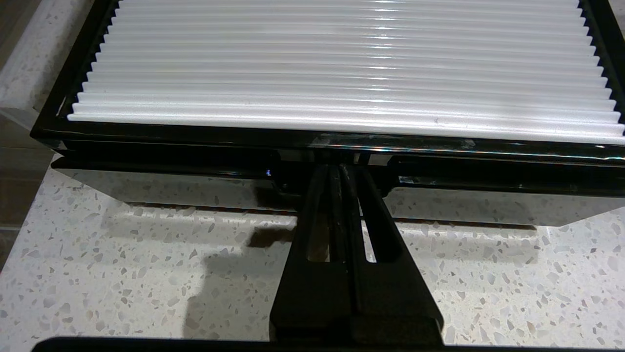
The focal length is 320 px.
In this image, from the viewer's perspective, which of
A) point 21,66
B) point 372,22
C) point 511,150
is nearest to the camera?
point 511,150

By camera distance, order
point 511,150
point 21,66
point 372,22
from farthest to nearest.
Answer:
point 21,66 > point 372,22 > point 511,150

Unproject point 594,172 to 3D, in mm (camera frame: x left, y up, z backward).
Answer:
(-95, 3, -106)

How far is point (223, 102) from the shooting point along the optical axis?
114mm

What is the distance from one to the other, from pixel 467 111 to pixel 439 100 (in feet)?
0.033

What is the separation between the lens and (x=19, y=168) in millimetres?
191

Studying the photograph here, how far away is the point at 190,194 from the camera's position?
0.139 metres

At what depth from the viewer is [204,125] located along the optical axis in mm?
110

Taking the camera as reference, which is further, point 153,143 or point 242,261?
point 242,261

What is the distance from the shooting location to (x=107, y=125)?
0.367 feet

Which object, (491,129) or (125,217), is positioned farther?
(125,217)

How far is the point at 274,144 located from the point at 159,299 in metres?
0.100

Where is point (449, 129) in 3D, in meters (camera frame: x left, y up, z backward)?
(-0.046, 0.017, -0.107)

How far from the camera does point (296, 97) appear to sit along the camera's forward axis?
114mm

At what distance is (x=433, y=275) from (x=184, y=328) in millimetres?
118

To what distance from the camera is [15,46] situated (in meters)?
0.158

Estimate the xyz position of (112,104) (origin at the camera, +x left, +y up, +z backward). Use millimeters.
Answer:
(74, 28, -116)

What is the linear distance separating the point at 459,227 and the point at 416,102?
78 millimetres

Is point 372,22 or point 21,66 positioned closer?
point 372,22

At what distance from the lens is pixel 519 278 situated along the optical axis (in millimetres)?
149

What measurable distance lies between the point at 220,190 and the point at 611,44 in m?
0.158

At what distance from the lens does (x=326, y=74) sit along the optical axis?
11.8cm

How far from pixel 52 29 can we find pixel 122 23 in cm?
6.6
